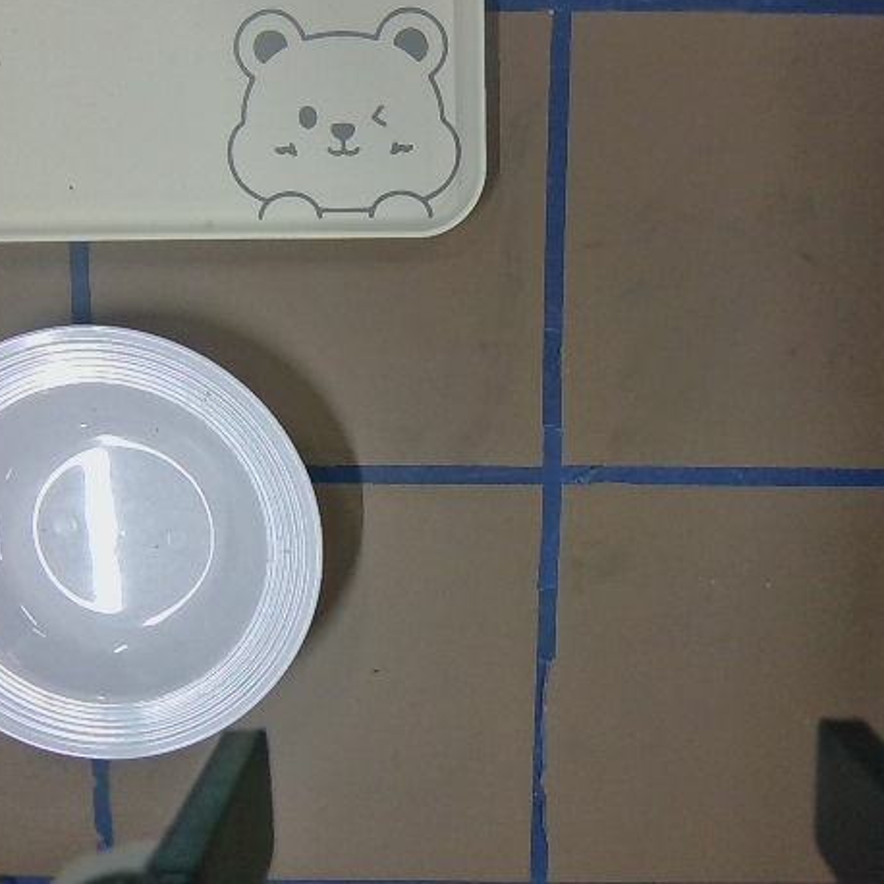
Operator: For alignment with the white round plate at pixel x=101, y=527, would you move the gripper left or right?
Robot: left
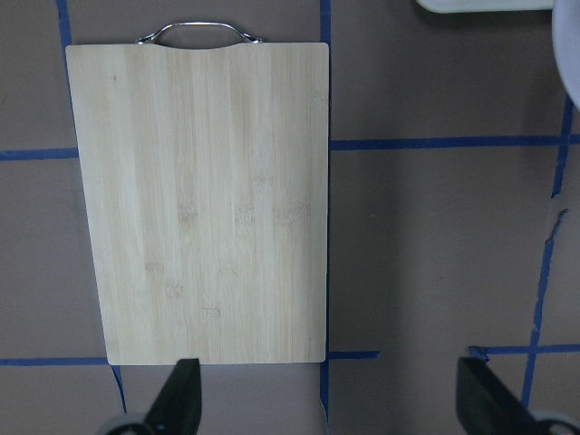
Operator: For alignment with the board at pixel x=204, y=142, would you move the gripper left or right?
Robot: left
